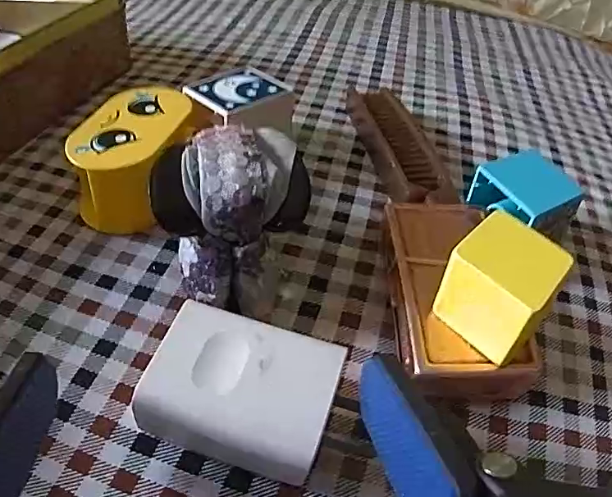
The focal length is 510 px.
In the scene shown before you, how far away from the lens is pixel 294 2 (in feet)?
1.259

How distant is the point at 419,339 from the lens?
0.456ft

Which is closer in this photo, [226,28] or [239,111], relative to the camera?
[239,111]

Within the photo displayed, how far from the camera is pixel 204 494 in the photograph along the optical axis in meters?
0.116

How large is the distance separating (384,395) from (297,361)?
0.093 feet

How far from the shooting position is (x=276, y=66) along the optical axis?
0.969ft

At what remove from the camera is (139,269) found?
169 millimetres

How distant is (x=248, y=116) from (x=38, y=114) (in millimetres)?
112

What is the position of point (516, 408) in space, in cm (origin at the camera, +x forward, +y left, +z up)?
(14.3, -6.8, -4.9)

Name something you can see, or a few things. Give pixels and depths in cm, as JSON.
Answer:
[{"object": "brown holder", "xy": [422, 253], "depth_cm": 16.4}, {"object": "yellow face box", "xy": [122, 158], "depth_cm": 16.3}, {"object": "yellow cube", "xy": [500, 284], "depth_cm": 12.3}, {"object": "mottled pouch", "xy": [233, 187], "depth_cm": 13.3}, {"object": "moon-printed cube", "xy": [242, 96], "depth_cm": 20.1}, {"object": "brown comb", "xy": [406, 147], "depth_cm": 21.8}]

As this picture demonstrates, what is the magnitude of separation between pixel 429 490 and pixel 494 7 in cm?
44.0

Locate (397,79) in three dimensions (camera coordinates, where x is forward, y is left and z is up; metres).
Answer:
(0.294, -0.059, 0.101)

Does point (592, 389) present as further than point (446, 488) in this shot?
Yes

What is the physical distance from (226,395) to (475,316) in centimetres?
7.0

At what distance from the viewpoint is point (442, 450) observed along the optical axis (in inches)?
3.20

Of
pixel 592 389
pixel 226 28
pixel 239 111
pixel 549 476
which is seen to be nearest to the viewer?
pixel 549 476

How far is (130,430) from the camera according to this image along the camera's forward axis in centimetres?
12.6

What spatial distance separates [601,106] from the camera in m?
0.310
